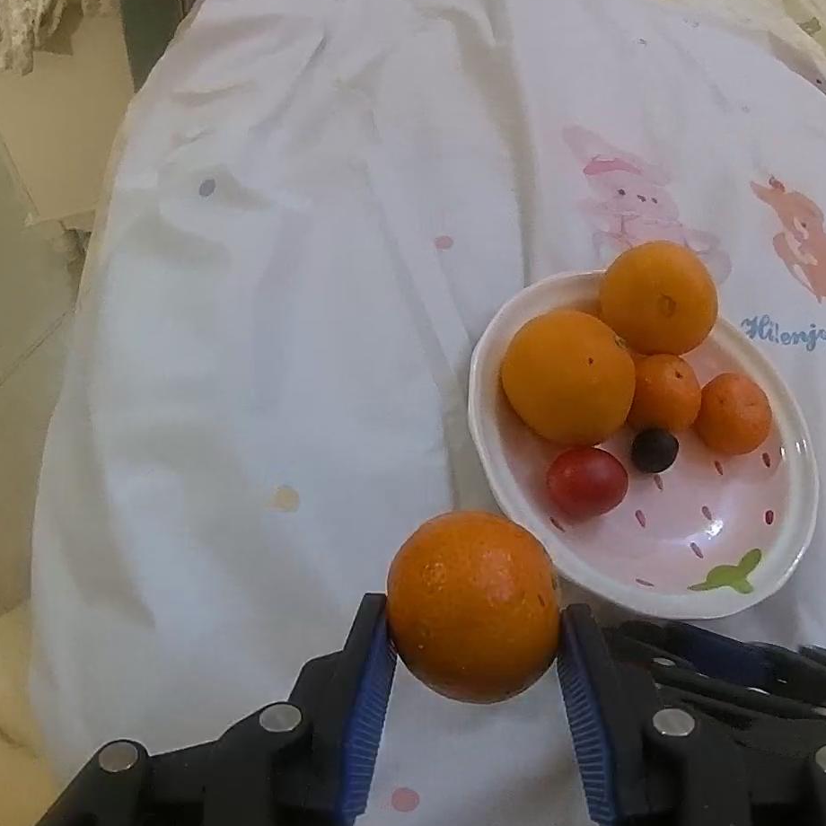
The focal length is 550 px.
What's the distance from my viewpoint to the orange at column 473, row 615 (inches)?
4.1in
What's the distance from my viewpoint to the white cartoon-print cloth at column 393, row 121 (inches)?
12.4in
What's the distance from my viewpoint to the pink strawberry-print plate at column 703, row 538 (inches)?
10.6in
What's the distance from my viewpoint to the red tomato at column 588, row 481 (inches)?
9.4in
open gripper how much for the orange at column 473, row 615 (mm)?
35mm
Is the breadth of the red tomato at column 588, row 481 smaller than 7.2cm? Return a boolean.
True
